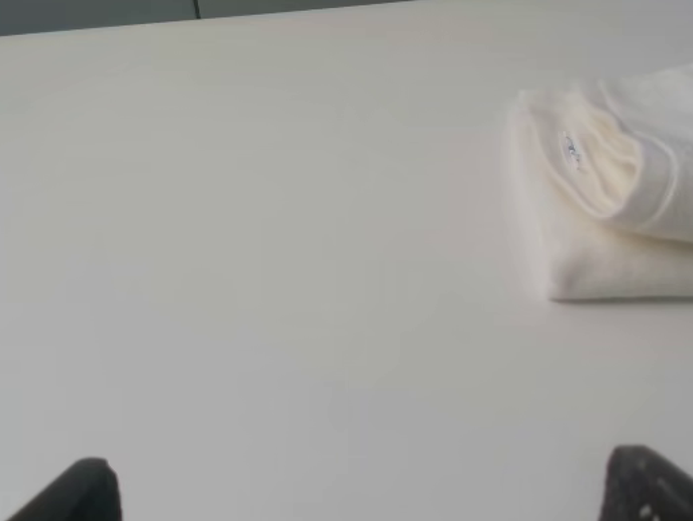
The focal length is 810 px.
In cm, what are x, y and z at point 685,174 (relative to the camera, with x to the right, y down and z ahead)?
(17.4, -4.4, 42.5)

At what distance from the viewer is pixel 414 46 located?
634mm

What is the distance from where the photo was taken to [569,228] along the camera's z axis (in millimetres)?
469

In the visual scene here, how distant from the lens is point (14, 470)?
398 mm

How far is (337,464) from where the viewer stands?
1.315 feet

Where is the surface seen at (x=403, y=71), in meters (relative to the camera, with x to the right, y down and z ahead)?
(0.042, -0.141, 0.612)

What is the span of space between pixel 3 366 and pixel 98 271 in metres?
0.078

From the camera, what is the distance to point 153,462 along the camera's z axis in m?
0.402

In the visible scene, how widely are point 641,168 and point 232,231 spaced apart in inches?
9.41

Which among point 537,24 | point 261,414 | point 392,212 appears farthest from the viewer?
point 537,24

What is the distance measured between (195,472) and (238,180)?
209mm

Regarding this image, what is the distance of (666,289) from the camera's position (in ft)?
1.506

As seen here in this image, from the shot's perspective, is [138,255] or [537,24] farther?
[537,24]

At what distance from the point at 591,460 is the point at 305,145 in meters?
0.280

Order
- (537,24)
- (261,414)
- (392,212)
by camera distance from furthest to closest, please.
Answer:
(537,24) > (392,212) > (261,414)

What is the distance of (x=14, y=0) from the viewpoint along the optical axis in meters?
0.730

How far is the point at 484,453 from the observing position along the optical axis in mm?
404

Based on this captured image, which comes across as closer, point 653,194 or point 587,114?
point 653,194

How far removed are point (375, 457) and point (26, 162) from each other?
1.038 feet

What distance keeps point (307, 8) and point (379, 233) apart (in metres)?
0.349

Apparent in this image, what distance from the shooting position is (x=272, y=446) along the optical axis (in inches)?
16.03

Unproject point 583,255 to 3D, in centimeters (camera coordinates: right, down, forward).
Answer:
(13.2, -0.3, 45.6)
